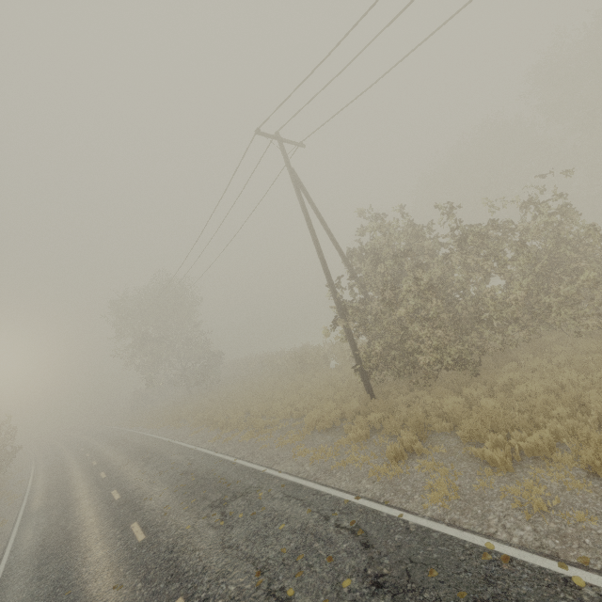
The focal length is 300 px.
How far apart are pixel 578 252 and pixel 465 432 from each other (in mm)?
8325

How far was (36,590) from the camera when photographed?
324 inches

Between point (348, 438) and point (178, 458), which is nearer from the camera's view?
point (348, 438)

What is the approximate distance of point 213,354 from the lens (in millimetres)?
34188

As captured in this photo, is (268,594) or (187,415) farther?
(187,415)

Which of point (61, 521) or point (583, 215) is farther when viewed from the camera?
point (583, 215)

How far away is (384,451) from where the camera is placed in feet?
28.5

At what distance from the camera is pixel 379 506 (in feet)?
21.0

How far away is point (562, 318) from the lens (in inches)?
380

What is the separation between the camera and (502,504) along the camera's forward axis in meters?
5.47

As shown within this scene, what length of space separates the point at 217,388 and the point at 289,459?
74.2 ft

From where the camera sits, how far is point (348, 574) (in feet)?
16.5

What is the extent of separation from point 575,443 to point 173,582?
335 inches

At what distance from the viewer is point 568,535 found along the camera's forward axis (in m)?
4.52

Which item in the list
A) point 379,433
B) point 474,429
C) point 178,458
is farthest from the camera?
point 178,458

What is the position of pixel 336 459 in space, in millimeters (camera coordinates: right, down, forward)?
(1082, 4862, 9234)

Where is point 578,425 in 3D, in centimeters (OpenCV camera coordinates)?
(596, 268, 648)

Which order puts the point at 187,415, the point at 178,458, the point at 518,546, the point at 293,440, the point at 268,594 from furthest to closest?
the point at 187,415 > the point at 178,458 > the point at 293,440 > the point at 268,594 > the point at 518,546

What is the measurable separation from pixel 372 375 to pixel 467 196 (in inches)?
1330
